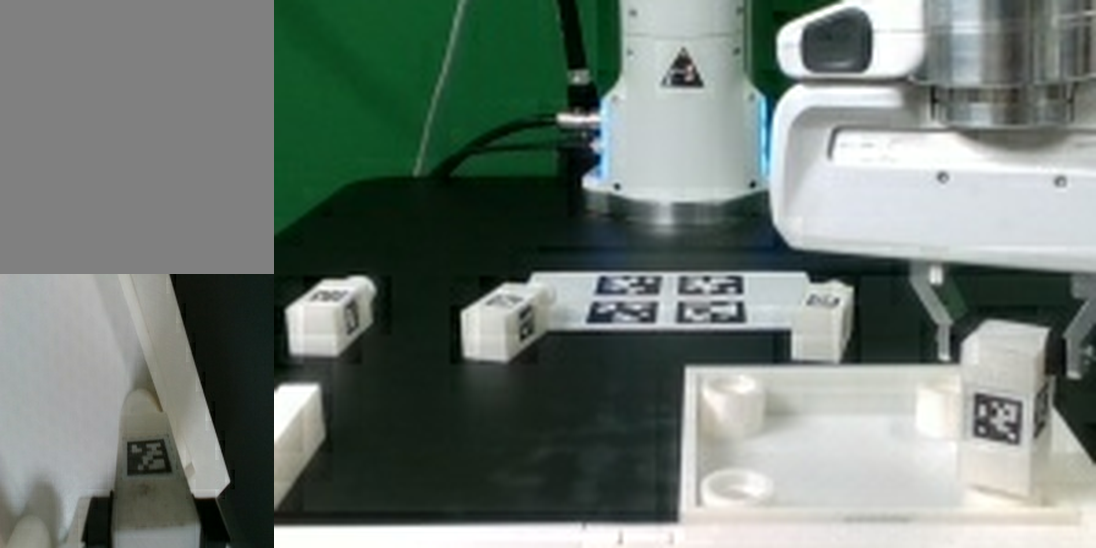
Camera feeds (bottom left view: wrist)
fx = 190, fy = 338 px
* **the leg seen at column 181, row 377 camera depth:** 12.8 centimetres
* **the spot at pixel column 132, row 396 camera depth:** 15.0 centimetres
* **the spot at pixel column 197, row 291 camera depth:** 14.7 centimetres
